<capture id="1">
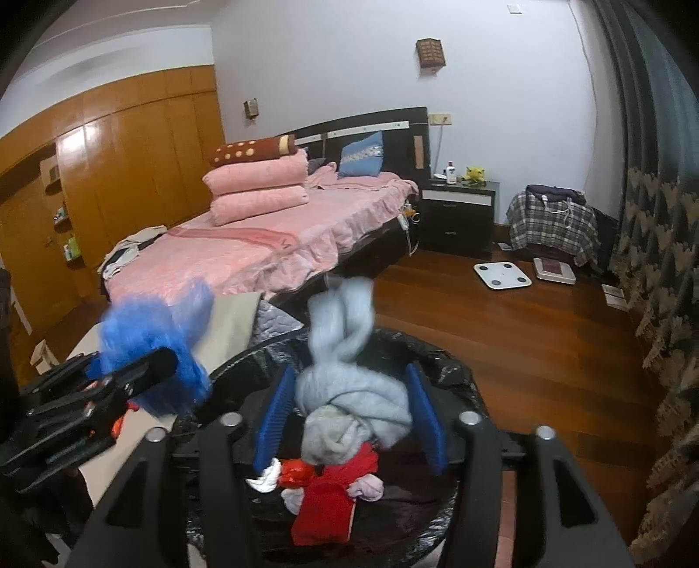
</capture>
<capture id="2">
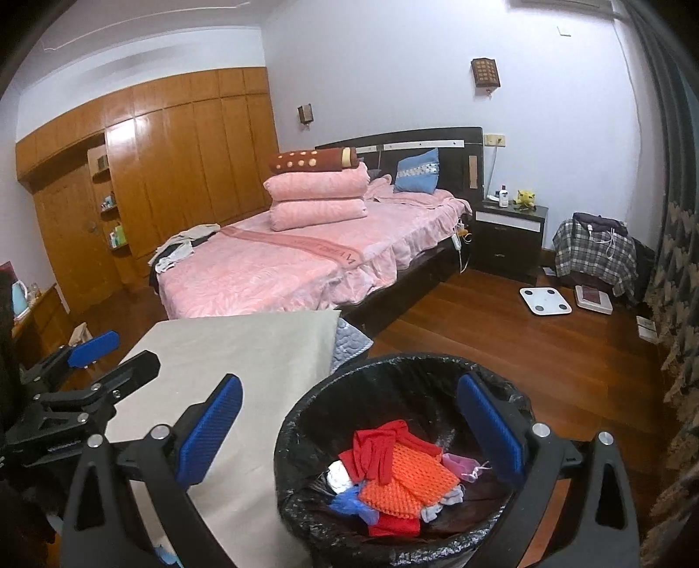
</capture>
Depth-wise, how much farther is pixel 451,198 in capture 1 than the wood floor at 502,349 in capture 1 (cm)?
approx. 55 cm

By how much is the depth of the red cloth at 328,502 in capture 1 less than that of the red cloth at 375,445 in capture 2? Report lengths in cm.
11 cm

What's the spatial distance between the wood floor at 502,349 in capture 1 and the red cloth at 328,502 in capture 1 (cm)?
approx. 93 cm

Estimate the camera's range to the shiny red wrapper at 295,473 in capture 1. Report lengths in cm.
approx. 30 cm

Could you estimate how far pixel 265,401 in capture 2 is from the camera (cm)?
approx. 40 cm

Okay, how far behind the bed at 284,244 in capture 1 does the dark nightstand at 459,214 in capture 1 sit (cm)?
approx. 51 cm

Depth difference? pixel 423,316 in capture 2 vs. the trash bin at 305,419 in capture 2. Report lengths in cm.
approx. 104 cm

